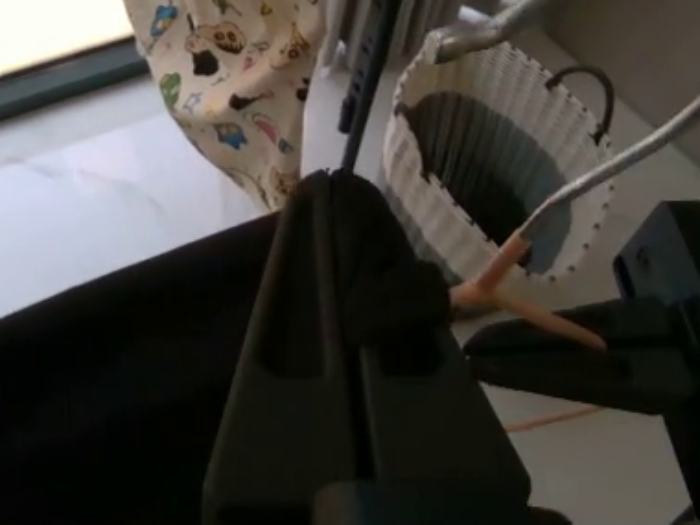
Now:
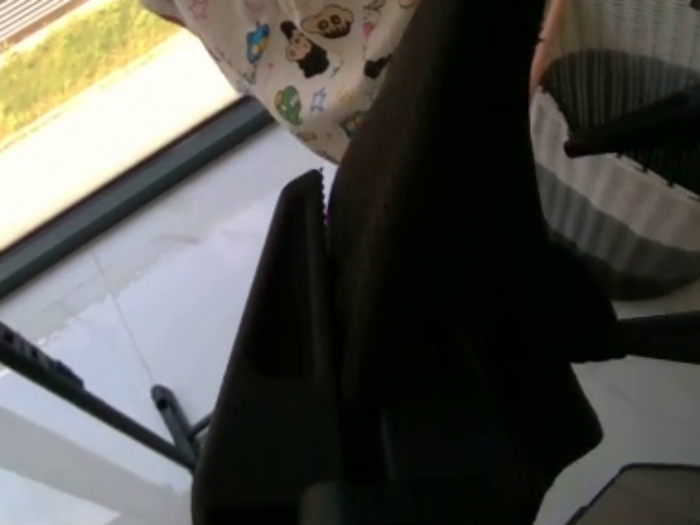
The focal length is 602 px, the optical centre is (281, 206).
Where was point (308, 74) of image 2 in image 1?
[196, 71]
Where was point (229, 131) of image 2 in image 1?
[111, 68]
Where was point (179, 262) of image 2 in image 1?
[28, 191]
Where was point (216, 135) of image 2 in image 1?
[96, 68]
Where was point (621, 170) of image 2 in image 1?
[454, 217]
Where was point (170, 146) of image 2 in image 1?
[44, 66]
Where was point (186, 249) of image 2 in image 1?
[39, 179]
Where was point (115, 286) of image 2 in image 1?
out of view
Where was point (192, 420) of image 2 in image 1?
hidden
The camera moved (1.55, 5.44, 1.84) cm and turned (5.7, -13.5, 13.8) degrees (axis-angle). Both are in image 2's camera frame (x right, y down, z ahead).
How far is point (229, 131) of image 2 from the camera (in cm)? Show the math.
Same point in image 1: (111, 68)
Lens distortion: small
Without the rotation = (111, 68) rotated by (-5.7, 13.5, -13.8) degrees = (238, 159)
Shift in y = 159 − 131 = 28 px
Pixels from centre = 159 − 206 = -47 px
Depth = (focal length × move down − pixels from centre × move ahead) / shift = (602 × 5.44 − (-47) × 1.84) / 28 = (3274.88 − (-86.48)) / 28 = 3361.36 / 28 = 120.0 cm
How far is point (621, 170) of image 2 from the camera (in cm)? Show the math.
Same point in image 1: (454, 217)
Lens distortion: small
Without the rotation = (454, 217) rotated by (-5.7, 13.5, -13.8) degrees = (627, 217)
Shift in y = 217 − 170 = 47 px
Pixels from centre = 217 − 206 = 11 px
Depth = (focal length × move down − pixels from centre × move ahead) / shift = (602 × 5.44 − 11 × 1.84) / 47 = (3274.88 − 20.24) / 47 = 3254.64 / 47 = 69.2 cm
